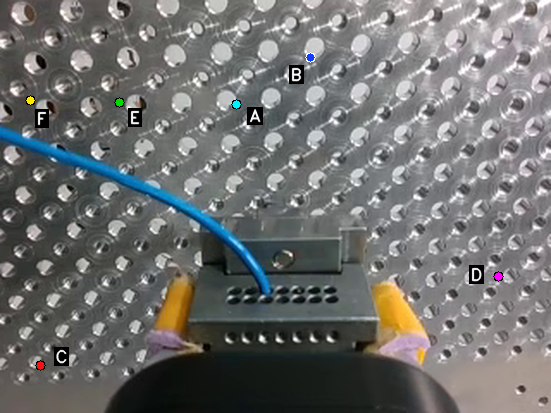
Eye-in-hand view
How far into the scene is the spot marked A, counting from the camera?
Roughly 24 centimetres from the viewpoint.
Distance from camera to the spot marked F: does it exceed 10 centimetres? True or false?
true
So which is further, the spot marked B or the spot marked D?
The spot marked D lies farther out.
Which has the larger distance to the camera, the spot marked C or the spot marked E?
The spot marked C, I'd say.
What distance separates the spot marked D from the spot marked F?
Close to 25 centimetres.
